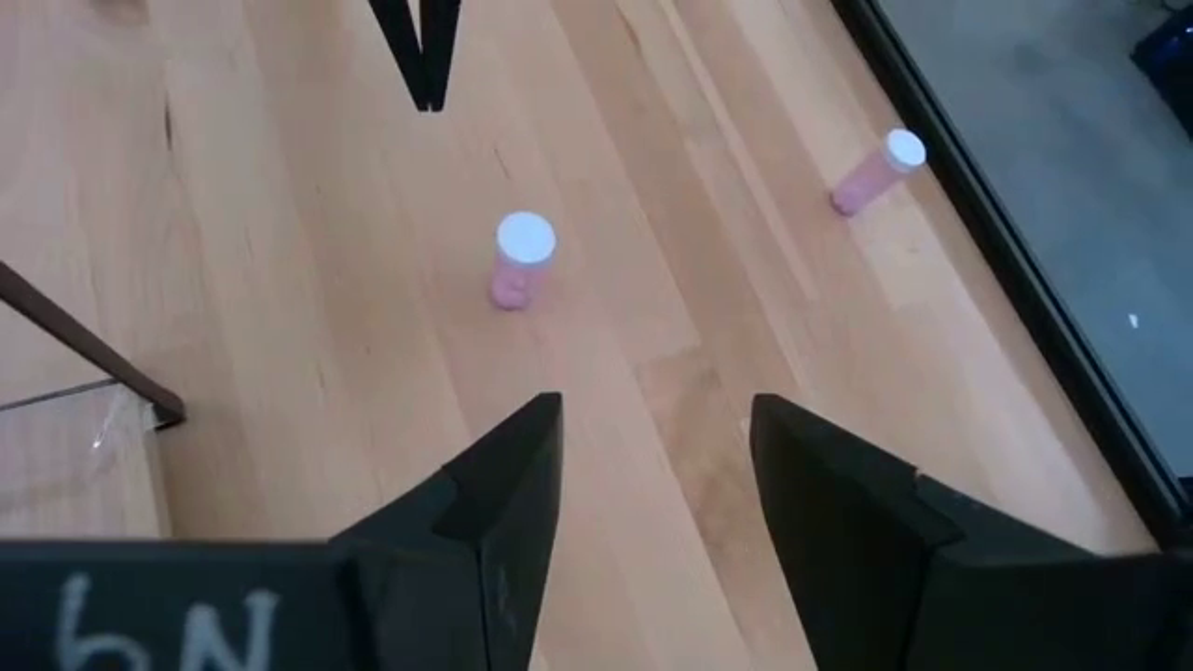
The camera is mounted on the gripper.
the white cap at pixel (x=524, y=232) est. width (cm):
2.5
